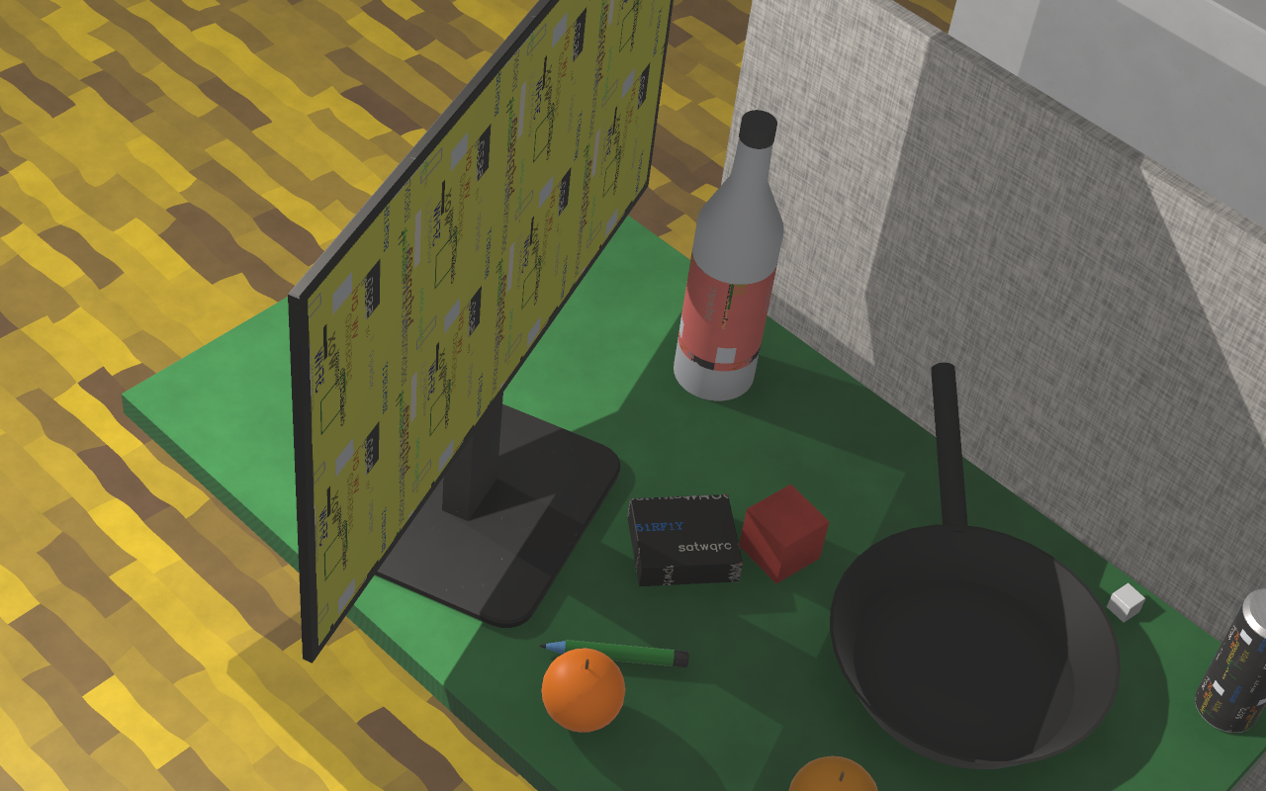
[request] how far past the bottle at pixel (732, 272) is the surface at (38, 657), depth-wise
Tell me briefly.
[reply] Something like 91 cm.
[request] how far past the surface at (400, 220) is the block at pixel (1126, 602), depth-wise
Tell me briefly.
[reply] Something like 44 cm.
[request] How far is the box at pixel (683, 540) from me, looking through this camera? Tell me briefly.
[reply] About 171 cm from the camera.
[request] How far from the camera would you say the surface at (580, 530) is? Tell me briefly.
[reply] The depth is 173 cm.
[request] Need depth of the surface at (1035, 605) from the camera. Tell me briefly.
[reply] Depth: 172 cm.
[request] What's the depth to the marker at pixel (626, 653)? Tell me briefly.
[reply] The depth is 164 cm.
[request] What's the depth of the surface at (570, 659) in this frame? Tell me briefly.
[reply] It's about 158 cm away.
